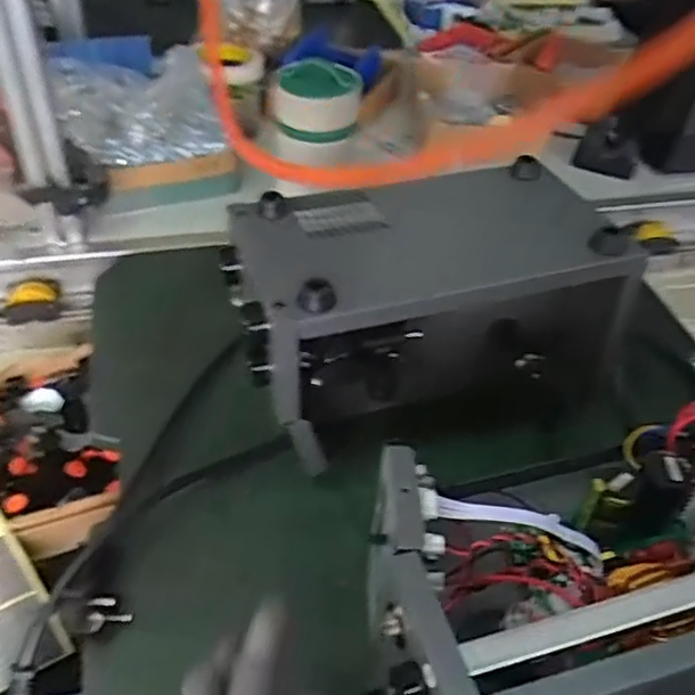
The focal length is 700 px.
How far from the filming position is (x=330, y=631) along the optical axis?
1.669 feet

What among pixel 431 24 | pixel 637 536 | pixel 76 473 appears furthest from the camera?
pixel 431 24

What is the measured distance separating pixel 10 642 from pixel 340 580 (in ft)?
0.778

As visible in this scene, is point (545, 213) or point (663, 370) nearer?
point (545, 213)

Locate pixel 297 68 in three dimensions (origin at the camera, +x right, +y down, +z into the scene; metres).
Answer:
(-0.054, -0.303, 0.763)

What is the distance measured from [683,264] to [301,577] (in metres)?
0.687

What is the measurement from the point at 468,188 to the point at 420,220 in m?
0.048

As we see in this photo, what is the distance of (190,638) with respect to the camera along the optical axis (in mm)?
503

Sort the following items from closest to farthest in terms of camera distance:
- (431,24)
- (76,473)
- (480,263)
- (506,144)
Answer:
(76,473) < (480,263) < (506,144) < (431,24)

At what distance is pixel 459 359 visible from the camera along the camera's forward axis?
592 mm

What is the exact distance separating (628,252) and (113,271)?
0.555 metres

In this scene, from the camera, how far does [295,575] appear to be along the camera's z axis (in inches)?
20.44

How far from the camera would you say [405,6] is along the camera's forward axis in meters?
1.560

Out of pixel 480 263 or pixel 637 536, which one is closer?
pixel 637 536

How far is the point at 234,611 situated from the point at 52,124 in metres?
0.510

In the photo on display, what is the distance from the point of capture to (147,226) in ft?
2.846

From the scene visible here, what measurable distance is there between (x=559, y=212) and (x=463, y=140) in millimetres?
394

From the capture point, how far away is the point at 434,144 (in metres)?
1.003

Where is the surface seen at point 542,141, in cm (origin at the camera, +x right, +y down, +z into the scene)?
(29.9, -31.5, 107.6)

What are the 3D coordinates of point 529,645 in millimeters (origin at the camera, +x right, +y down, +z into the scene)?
(84, 138, 327)

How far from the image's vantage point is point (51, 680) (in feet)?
1.574

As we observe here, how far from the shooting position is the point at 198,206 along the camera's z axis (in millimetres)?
876

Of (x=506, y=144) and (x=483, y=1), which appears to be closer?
(x=506, y=144)
